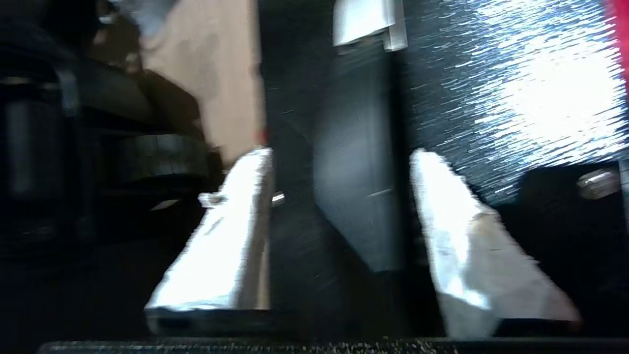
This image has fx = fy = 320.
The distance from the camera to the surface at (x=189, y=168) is 14.8 inches.
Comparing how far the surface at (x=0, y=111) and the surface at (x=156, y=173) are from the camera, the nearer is the surface at (x=0, y=111).
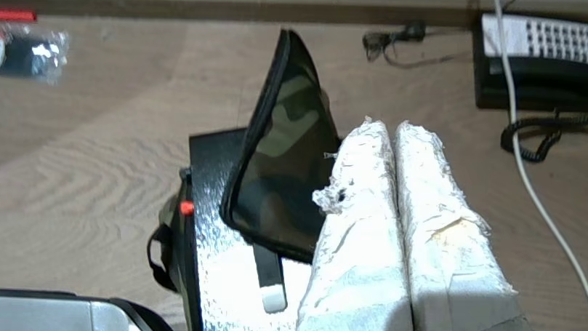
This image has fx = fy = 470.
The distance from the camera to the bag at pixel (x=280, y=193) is 20.7 inches.
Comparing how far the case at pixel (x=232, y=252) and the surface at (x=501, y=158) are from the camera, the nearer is the case at pixel (x=232, y=252).
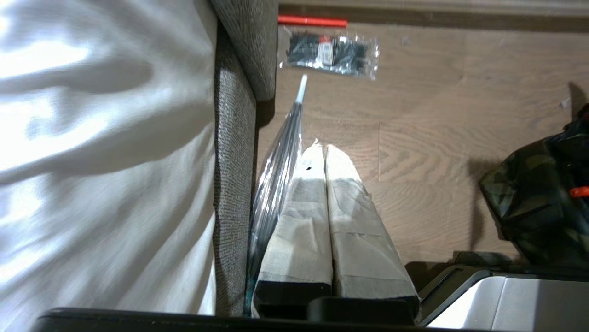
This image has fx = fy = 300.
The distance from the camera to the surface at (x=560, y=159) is 20.9 inches.
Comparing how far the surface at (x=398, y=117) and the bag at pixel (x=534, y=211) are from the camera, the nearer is the bag at pixel (x=534, y=211).
